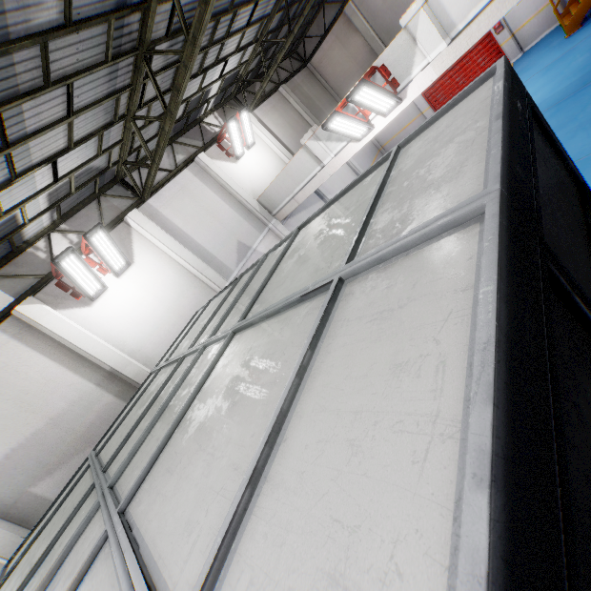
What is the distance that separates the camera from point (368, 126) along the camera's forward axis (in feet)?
29.0

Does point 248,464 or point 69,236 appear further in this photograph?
point 69,236

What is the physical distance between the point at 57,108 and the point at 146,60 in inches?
87.1

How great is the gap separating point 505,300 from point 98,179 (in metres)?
11.1

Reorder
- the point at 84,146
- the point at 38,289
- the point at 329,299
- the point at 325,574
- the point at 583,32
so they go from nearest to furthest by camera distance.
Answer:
the point at 325,574, the point at 329,299, the point at 84,146, the point at 38,289, the point at 583,32

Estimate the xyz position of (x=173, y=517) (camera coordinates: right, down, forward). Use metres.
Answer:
(-0.73, 1.33, 1.83)

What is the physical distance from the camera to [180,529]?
65.7 inches

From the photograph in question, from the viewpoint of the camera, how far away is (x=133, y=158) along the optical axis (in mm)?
10467

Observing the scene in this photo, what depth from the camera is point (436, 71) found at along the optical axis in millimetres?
7570

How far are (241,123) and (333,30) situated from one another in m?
9.80

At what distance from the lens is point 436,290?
1318 mm

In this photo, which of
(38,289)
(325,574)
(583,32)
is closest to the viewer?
(325,574)

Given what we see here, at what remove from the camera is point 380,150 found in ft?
68.8

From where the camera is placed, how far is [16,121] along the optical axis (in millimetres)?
5315

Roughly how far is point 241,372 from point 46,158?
7.43 meters

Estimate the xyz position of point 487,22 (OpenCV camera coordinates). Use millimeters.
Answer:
(4173, -5933, 6609)

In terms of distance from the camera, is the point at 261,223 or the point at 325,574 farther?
the point at 261,223

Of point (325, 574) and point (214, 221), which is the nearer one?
point (325, 574)

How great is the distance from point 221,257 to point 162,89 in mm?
5443

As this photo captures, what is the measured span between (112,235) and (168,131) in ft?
12.8

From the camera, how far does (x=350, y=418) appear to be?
121cm

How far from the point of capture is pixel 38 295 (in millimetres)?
8177

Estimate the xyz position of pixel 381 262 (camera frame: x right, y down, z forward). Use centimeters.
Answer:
(53, -20, 187)
